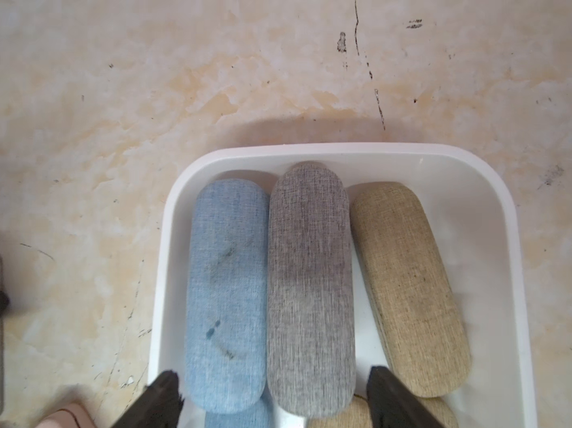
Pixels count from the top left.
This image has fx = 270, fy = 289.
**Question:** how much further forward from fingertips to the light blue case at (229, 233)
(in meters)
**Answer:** Something like 0.125m.

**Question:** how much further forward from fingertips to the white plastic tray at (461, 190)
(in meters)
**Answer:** Something like 0.144m.

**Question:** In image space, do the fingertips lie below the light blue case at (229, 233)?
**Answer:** Yes.

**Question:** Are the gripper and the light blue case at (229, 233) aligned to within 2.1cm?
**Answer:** No

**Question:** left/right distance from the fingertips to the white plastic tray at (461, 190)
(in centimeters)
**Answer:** 14.8cm right.

